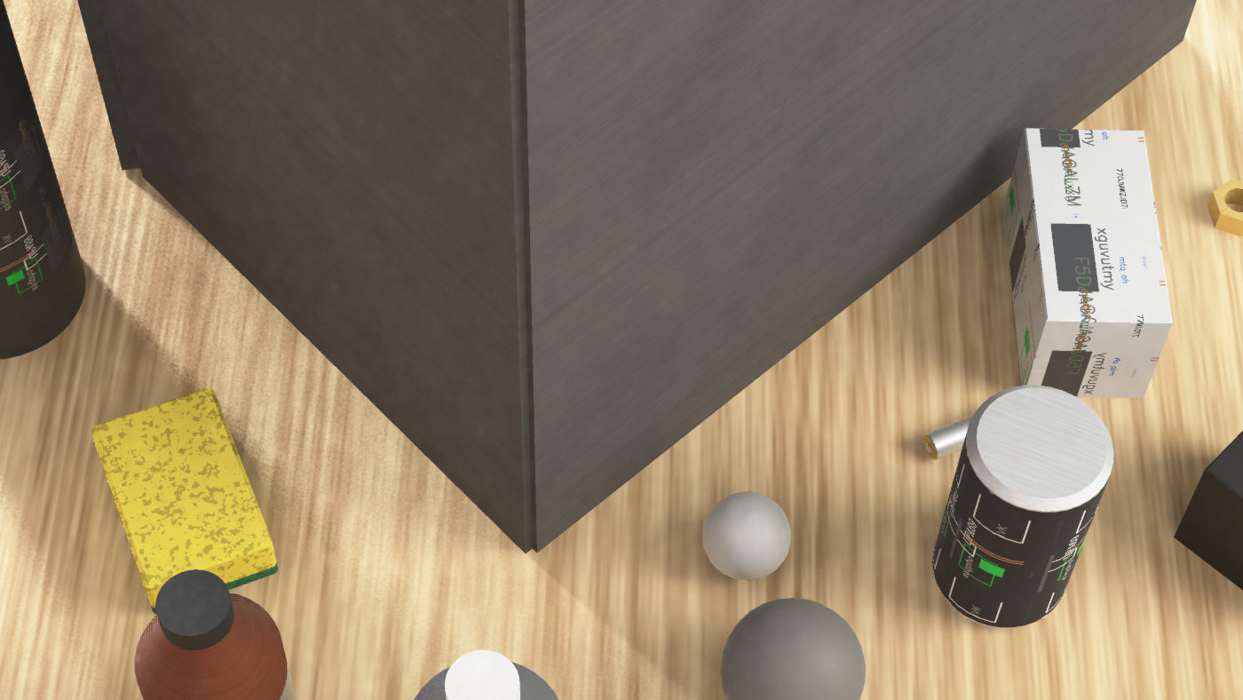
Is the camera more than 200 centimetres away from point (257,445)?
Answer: nope
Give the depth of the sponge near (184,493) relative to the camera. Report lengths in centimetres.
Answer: That's 109.9 centimetres.
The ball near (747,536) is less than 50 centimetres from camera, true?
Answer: nope
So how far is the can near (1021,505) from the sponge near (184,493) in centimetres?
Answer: My estimate is 39.9 centimetres.
